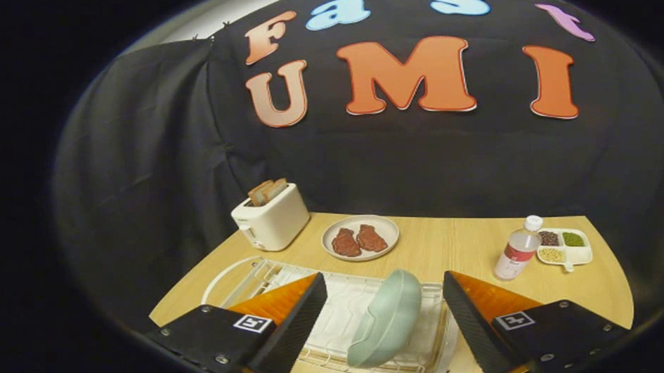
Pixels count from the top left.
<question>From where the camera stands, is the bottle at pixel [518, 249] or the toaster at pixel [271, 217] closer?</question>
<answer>The bottle</answer>
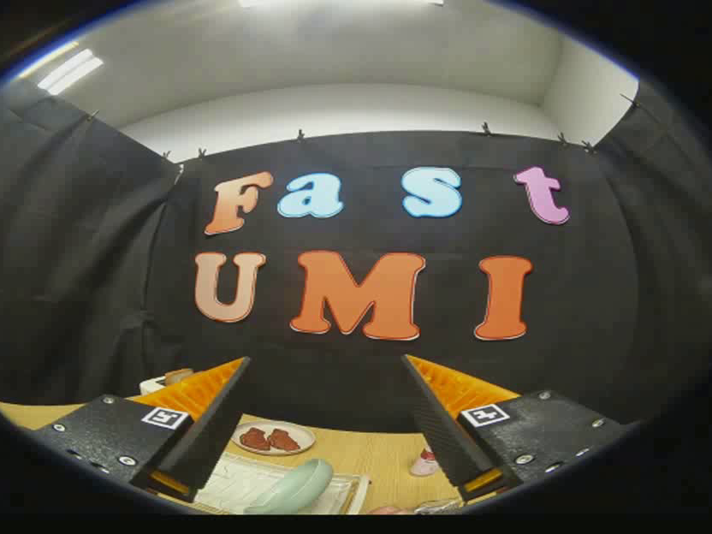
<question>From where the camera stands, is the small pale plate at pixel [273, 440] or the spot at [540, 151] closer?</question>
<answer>The small pale plate at pixel [273, 440]</answer>
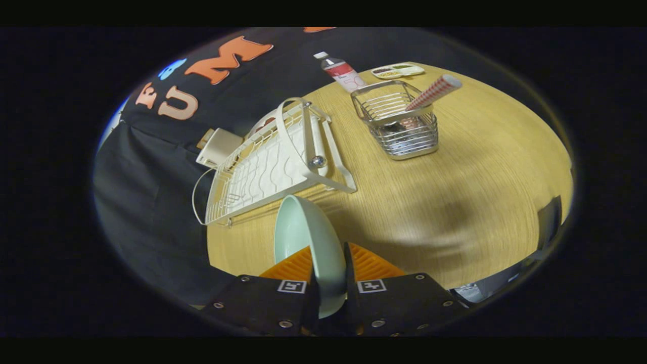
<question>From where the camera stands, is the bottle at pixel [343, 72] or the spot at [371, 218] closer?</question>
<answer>The spot at [371, 218]</answer>
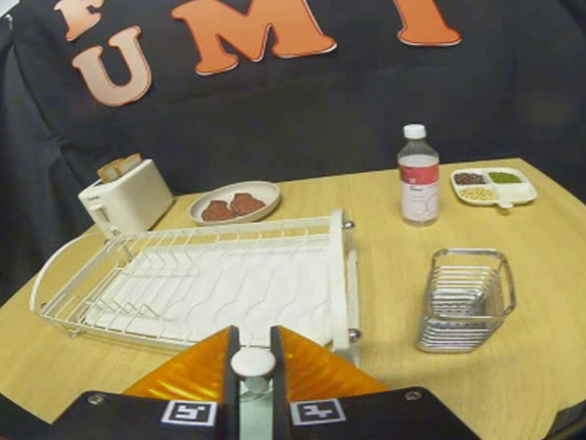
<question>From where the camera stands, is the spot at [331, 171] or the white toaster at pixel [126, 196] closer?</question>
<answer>The white toaster at pixel [126, 196]</answer>
